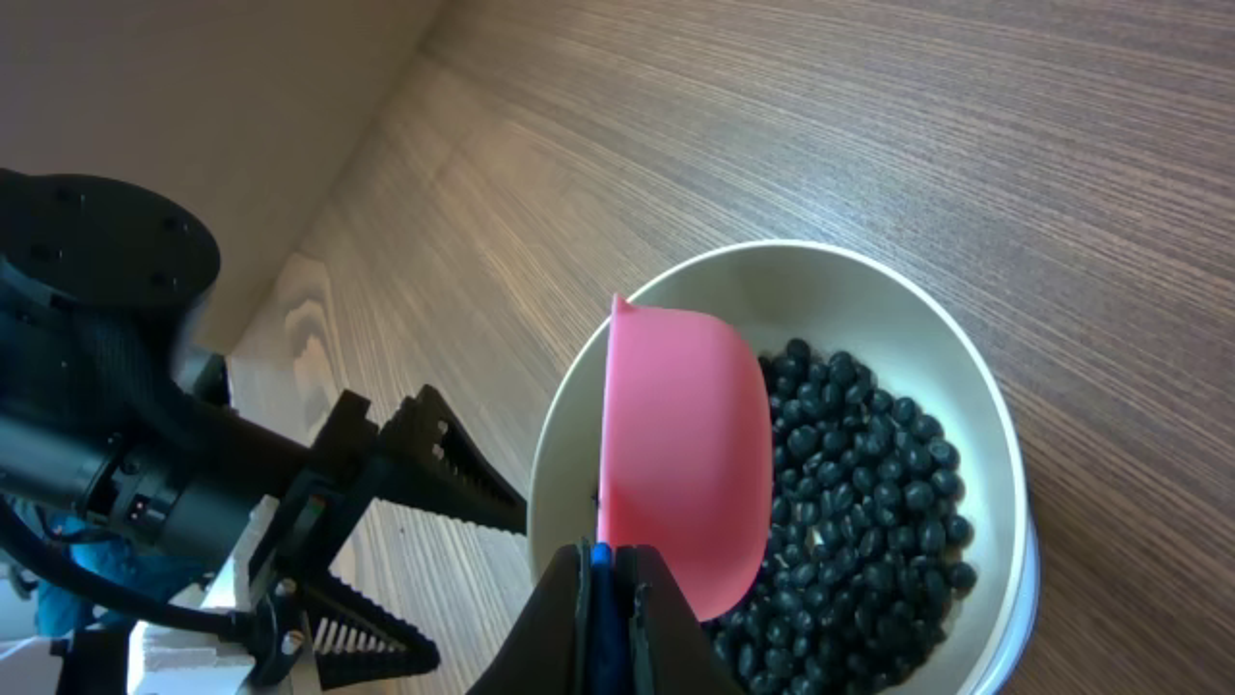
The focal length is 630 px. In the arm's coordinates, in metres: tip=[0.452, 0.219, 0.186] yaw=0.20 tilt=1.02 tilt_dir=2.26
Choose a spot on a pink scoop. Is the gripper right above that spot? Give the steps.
Pink scoop: pixel (687, 427)
Going straight down, the gripper lands at: (712, 586)
Gap right in the picture ≈ 0.002 m
Gap up in the picture ≈ 0.028 m
Picture right, in the arm's axes = (cos(yaw), sin(yaw)) = (cos(0.20), sin(0.20)) = (0.980, 0.199)
Picture up, in the arm's axes = (-sin(yaw), cos(yaw)) = (-0.199, 0.980)
Move = gap right × picture right + gap up × picture up = 0.002 × (0.980, 0.199) + 0.028 × (-0.199, 0.980) = (-0.004, 0.028) m
Goal = tip + move = (0.452, 0.219) + (-0.004, 0.028) = (0.448, 0.247) m
Length of the move = √((-0.004)² + 0.028²) = 0.028 m
Lined up (within 0.02 m)? 0.028 ≥ 0.02, so no
